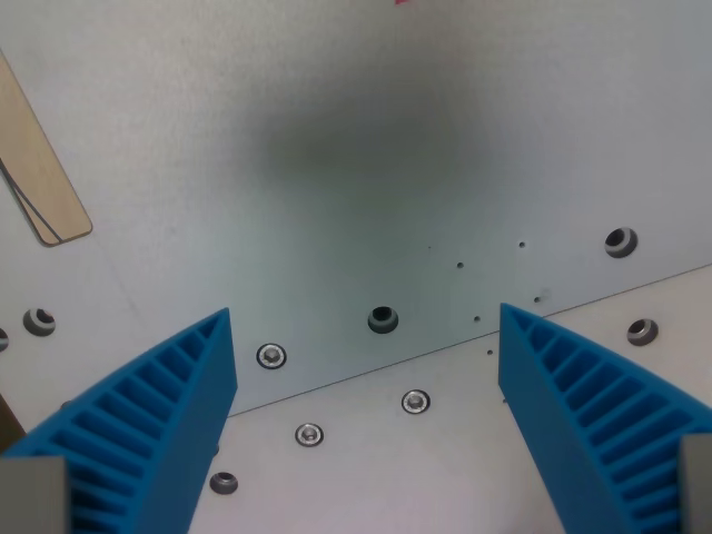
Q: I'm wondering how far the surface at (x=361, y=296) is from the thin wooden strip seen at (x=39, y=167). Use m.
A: That's roughly 0.19 m.
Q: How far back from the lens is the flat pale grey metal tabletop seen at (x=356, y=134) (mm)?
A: It's roughly 355 mm from the lens.
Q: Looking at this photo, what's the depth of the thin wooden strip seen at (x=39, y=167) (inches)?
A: Roughly 14 in.
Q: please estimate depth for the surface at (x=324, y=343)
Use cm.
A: About 41 cm from the camera.
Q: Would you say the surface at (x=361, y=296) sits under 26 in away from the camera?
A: Yep
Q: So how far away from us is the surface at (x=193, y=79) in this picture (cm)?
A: Approximately 34 cm.
